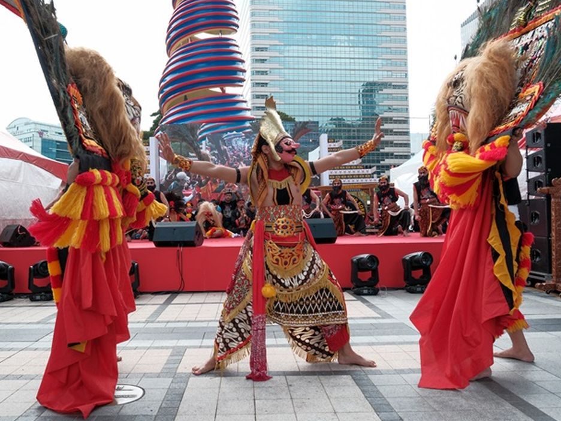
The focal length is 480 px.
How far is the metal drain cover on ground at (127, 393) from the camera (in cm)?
325.2
